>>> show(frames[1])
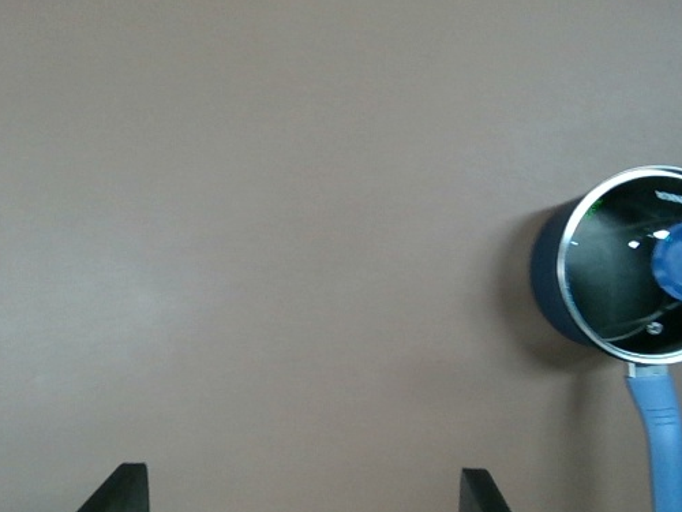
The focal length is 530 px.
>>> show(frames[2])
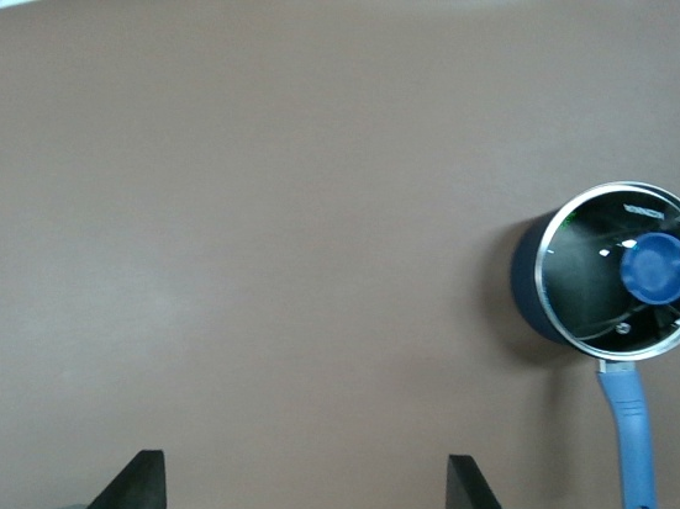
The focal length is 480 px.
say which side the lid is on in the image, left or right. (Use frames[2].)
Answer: right
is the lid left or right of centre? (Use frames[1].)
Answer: right
